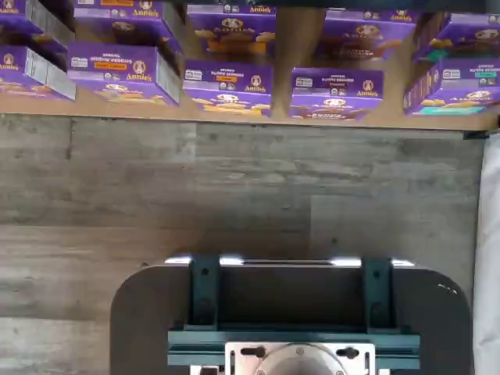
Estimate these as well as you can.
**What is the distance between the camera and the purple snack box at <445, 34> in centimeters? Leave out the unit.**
77.5

